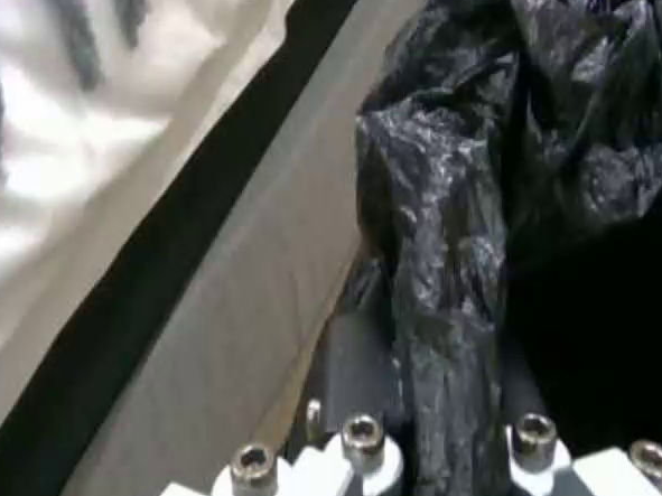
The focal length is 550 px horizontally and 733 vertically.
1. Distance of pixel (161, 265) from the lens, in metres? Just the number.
0.426
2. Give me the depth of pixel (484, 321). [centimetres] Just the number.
9.9
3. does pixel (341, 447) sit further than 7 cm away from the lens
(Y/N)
Y.
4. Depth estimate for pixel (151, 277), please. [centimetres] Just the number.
41.7
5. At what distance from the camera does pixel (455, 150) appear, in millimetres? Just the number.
113
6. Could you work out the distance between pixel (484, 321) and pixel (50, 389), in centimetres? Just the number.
31.6
